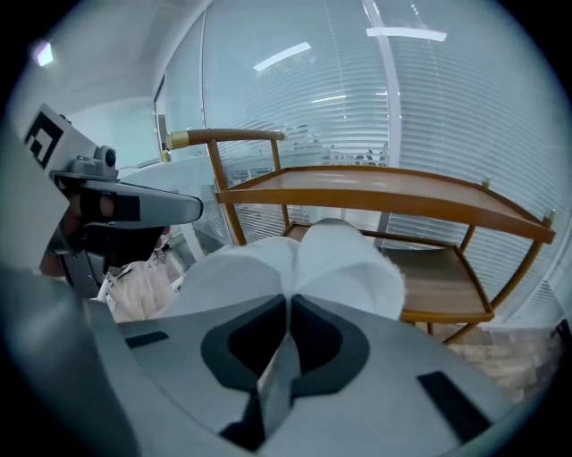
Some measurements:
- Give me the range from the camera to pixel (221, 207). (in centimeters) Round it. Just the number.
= 102
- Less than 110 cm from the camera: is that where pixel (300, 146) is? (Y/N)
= Y.
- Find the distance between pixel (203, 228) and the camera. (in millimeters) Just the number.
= 1451
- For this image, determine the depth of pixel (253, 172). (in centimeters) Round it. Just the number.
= 72
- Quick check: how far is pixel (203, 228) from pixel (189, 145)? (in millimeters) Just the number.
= 1540
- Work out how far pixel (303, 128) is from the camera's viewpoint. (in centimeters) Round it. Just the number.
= 48
